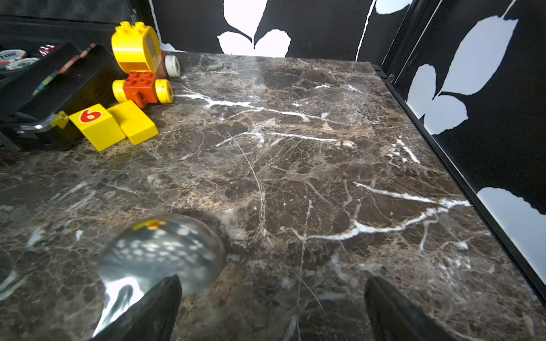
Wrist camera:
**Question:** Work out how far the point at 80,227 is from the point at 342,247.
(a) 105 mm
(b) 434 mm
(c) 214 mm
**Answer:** c

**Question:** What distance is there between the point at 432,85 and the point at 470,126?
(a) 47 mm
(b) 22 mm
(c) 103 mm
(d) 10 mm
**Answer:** c

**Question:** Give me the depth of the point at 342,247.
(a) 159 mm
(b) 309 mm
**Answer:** a

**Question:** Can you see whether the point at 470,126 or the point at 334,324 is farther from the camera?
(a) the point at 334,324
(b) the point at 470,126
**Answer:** b

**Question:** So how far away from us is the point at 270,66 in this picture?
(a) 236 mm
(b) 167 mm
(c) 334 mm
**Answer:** c

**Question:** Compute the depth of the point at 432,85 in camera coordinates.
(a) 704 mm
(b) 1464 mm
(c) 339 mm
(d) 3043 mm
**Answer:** c

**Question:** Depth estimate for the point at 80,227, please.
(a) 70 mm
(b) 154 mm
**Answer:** b

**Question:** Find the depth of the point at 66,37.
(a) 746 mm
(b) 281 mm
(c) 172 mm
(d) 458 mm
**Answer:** b

